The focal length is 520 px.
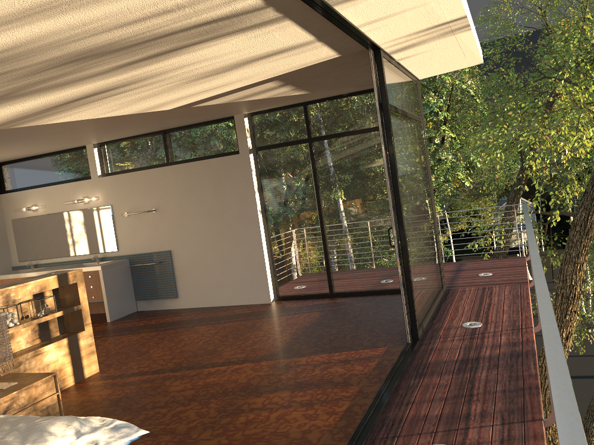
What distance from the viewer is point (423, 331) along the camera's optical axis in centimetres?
463

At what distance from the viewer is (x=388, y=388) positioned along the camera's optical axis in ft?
11.6

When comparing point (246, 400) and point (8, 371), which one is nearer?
point (246, 400)

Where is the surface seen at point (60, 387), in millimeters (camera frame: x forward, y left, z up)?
(4638, 2002, -1399)

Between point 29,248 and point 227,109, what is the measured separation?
470 centimetres

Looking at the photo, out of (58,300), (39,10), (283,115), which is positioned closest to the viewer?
(39,10)

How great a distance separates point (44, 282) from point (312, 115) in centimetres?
351

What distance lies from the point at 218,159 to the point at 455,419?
4.85 m

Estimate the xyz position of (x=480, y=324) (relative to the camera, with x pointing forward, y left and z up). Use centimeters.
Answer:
(459, -163, -91)

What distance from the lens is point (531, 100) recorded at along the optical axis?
379 inches

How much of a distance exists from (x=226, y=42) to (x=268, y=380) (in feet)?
8.13

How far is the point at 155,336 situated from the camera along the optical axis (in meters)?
6.08

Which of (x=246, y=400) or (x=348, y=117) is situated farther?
(x=348, y=117)

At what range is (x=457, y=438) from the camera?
2.73 metres

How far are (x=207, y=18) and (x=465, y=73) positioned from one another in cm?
2333

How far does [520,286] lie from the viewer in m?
5.70

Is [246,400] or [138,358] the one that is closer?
[246,400]

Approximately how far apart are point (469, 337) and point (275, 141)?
3.57 meters

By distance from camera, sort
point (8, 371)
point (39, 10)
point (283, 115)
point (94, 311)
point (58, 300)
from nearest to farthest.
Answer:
point (39, 10) < point (8, 371) < point (58, 300) < point (283, 115) < point (94, 311)

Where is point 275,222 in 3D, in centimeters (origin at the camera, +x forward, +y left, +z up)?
(686, 27, 1)

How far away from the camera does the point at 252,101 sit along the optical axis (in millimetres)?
5045

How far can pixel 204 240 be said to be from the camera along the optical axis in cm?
719

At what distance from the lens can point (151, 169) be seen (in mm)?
7388
